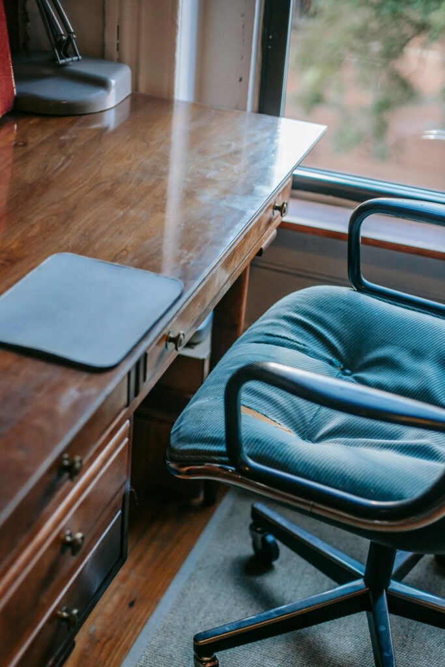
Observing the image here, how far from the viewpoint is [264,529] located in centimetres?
162

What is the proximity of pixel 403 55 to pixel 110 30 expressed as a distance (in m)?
0.72

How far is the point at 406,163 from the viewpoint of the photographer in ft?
6.61

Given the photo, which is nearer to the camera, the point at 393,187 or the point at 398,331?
the point at 398,331

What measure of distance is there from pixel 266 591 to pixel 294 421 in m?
0.55

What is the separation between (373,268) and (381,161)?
0.29 m

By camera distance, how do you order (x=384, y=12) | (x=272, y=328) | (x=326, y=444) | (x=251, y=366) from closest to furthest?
1. (x=251, y=366)
2. (x=326, y=444)
3. (x=272, y=328)
4. (x=384, y=12)

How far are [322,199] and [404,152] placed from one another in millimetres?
252

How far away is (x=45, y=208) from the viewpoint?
1.20 m

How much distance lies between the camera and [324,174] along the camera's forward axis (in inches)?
82.1

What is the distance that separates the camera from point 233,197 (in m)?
1.29

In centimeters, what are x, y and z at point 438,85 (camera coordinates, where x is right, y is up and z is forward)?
(54, 62, 188)

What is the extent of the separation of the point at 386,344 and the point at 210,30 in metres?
0.98

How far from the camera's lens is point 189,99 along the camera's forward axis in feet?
6.23

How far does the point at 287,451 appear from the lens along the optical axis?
1.07m

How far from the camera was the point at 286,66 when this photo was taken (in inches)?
76.9

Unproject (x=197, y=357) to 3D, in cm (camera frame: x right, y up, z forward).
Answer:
(-5, -5, 167)

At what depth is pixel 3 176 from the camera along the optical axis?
1.28 metres

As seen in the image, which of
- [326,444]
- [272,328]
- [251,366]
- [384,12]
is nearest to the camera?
[251,366]

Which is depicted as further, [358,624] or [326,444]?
[358,624]

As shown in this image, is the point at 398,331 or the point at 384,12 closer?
the point at 398,331

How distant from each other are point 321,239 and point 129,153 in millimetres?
758

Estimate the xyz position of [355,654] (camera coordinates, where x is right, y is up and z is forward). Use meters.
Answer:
(0.26, -0.62, 1.46)
